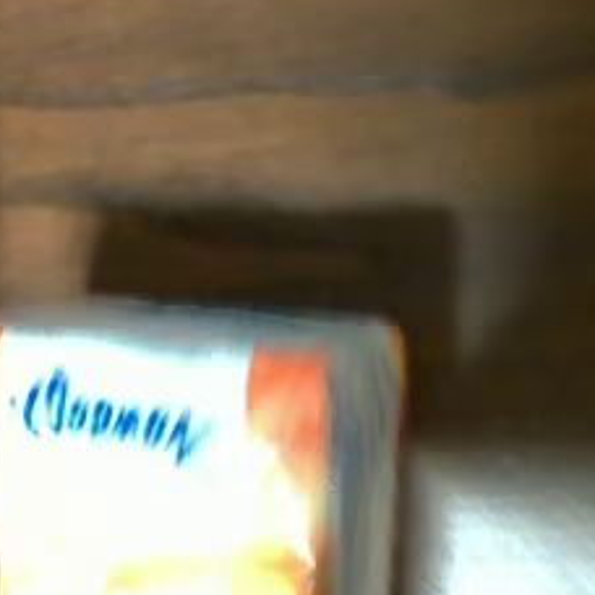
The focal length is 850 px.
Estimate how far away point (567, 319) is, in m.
0.109
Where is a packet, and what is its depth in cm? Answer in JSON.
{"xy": [186, 426], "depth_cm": 9.8}
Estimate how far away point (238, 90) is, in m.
0.118
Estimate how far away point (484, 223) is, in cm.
11.0
